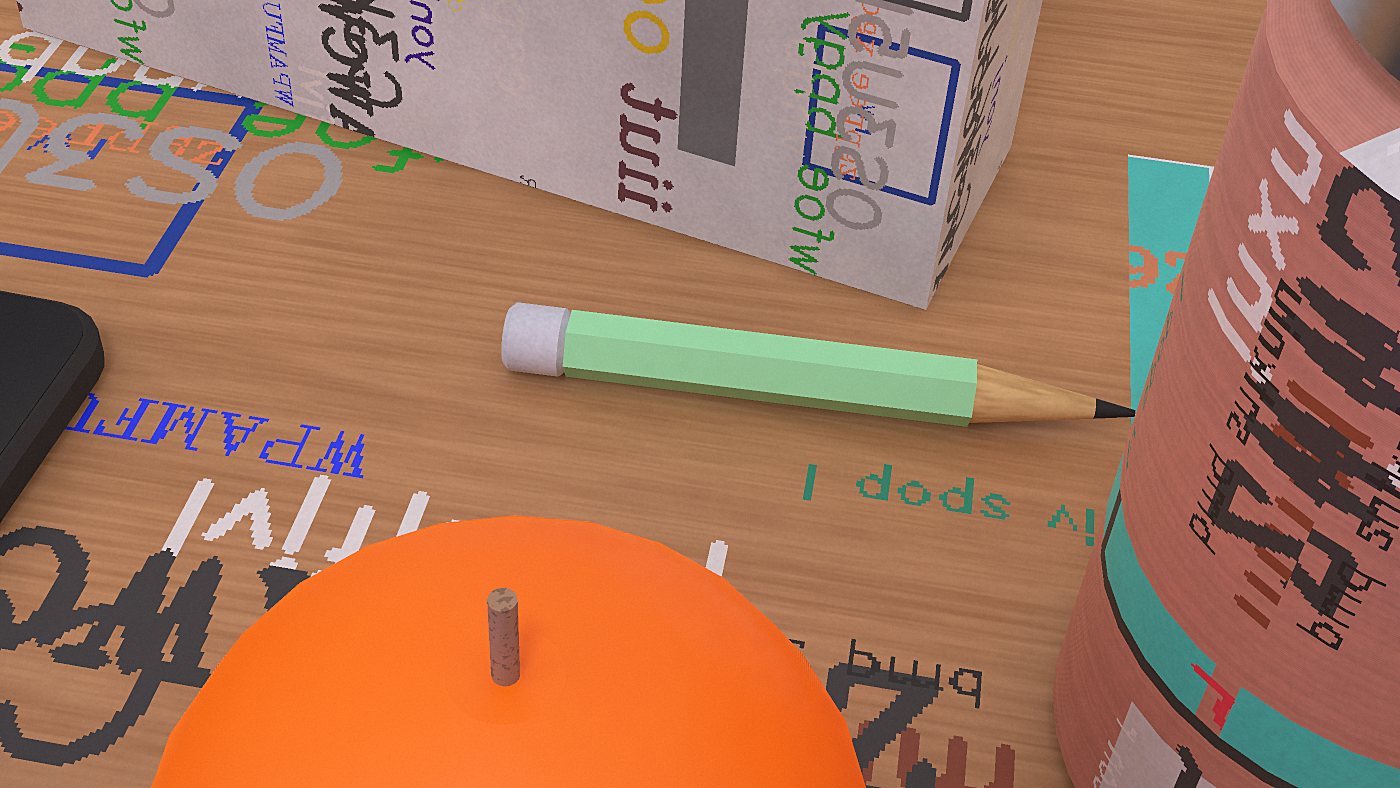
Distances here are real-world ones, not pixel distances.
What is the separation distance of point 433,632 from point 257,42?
0.619 feet

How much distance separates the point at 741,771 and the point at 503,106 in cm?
17.3

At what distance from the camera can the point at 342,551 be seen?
245 millimetres

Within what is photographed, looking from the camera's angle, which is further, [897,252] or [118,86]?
[118,86]

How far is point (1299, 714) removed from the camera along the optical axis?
0.174 m

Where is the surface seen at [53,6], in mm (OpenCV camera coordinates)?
(-123, -74, 327)

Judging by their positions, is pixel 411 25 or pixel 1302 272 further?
pixel 411 25

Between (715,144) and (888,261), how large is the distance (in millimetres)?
34

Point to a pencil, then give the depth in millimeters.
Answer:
(781, 369), 264 millimeters

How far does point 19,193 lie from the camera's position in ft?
0.982

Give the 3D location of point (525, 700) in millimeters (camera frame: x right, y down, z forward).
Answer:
(-15, 26, 147)

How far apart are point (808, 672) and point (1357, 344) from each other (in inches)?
2.34

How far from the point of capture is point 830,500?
10.12 inches

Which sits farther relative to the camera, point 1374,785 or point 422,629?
point 1374,785

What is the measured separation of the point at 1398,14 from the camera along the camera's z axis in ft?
0.452

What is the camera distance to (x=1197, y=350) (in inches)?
6.76

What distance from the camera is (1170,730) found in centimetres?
19.1

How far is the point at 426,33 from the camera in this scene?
29.4 cm
